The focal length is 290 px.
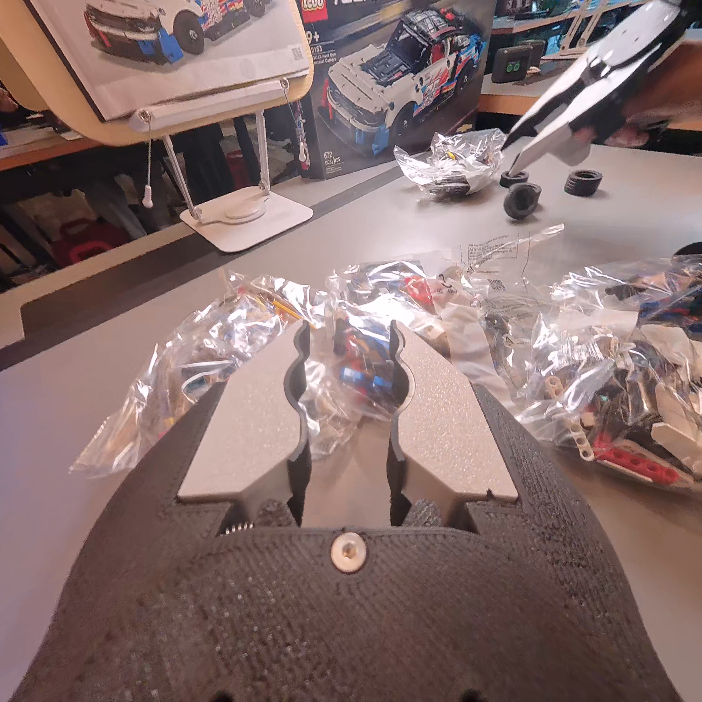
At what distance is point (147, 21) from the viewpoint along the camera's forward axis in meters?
0.316

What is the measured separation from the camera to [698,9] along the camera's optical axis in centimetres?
24.2

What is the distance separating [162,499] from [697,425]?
275 millimetres

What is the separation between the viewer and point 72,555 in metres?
0.194

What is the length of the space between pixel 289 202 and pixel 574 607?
0.593 meters

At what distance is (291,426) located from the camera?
0.078m

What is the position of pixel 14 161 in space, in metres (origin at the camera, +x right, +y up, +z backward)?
(-1.167, 0.659, -1.021)

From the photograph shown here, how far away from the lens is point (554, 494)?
6.3 cm

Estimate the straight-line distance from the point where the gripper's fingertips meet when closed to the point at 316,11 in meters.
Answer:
0.573

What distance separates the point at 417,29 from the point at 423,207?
0.322m

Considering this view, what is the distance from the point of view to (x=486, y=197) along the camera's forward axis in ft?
1.564

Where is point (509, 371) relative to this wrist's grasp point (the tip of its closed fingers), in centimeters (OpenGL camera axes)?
(13.3, -3.2, -9.5)

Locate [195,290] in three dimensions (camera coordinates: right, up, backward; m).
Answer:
(-0.203, 0.079, -0.383)

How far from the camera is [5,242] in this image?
209.7 centimetres

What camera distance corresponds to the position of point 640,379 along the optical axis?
182mm

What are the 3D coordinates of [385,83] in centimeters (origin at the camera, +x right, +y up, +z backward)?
(6.3, 48.7, -53.6)

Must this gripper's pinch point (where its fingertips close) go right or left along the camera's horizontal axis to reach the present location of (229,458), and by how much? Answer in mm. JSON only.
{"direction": "left", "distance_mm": 29}

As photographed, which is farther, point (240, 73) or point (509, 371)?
point (240, 73)

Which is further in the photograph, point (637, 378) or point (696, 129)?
point (696, 129)

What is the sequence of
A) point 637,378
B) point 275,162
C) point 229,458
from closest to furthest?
point 229,458, point 637,378, point 275,162

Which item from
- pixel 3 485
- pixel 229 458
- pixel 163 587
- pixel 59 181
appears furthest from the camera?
pixel 59 181

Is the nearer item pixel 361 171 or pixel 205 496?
pixel 205 496

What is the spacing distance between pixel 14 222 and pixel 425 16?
181.2 centimetres

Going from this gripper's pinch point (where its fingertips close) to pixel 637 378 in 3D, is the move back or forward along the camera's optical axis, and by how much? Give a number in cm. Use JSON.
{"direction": "forward", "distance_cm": 2.9}

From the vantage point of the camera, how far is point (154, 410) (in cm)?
21.6

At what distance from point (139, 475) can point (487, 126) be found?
3.125 ft

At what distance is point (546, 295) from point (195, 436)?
0.340 meters
